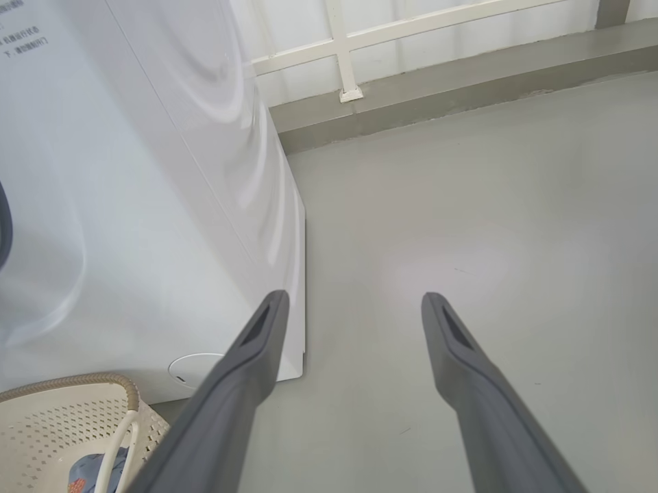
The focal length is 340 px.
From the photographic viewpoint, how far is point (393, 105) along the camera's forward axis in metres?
0.969

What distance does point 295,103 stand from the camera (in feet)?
3.675

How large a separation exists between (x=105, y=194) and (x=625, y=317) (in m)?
0.601

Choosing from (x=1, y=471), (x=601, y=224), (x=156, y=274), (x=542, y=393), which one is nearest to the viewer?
(x=156, y=274)

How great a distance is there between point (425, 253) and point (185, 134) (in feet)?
1.475

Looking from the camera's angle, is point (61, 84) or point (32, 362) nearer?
point (61, 84)

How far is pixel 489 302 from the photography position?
19.79 inches

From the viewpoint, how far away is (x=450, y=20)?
0.930 meters

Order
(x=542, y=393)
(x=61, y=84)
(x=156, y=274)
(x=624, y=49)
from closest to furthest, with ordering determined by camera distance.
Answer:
(x=61, y=84), (x=156, y=274), (x=542, y=393), (x=624, y=49)

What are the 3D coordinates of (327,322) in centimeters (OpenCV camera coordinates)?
(-0.2, 12.3, 55.8)

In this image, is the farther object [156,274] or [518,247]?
[518,247]

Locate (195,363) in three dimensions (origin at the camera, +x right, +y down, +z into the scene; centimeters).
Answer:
(-16.6, 14.7, 43.3)

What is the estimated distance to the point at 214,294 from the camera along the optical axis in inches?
13.66

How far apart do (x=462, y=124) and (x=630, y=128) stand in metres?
0.376

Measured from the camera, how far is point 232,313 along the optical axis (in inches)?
14.52

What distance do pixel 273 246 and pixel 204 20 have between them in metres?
0.281

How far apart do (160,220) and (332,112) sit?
2.745 ft

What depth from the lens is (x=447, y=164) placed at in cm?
80.1

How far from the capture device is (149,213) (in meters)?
0.278

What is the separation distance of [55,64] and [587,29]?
4.682ft

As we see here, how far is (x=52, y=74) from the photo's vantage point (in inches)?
8.12

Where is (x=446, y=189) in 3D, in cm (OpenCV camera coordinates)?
(25.6, -12.4, 73.2)

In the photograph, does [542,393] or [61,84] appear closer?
[61,84]
